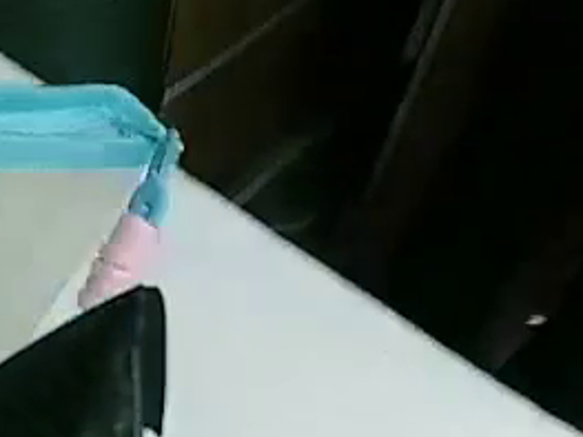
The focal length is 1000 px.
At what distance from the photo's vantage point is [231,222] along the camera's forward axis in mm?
611

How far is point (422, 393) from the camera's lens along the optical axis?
0.552 metres

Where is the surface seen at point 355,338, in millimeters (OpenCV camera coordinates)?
(36, 67, 569)

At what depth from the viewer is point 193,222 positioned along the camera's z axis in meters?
0.603

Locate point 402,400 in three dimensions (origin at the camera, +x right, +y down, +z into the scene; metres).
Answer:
(0.059, 0.097, 0.546)

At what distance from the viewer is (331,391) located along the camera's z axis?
0.538 metres

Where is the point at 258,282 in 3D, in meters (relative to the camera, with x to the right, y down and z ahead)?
(-0.019, 0.037, 0.581)

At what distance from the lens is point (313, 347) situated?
557 millimetres

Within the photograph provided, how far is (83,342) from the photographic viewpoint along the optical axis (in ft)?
0.396

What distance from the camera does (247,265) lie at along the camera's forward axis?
58.9 centimetres

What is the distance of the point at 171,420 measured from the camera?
0.500m

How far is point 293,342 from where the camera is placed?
556mm
